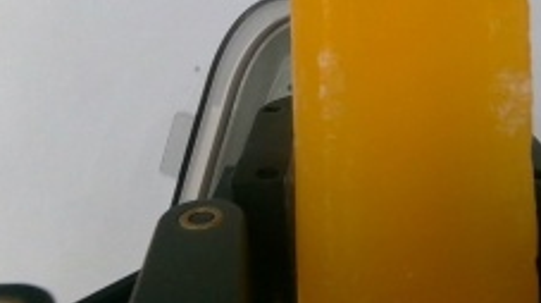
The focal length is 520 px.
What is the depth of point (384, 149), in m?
0.073
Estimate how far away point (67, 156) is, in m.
0.231
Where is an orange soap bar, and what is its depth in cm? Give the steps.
Location: (418, 280)
Edges: (297, 155), (530, 150)
Size in the image = √((530 - 297)² + (155 - 150)²) = 233 px
True size ≈ 3.4 cm
Distance from the camera = focal length × true size / size in the image = 520 × 3.4 / 233 = 7.6 cm
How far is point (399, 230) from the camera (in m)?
0.073
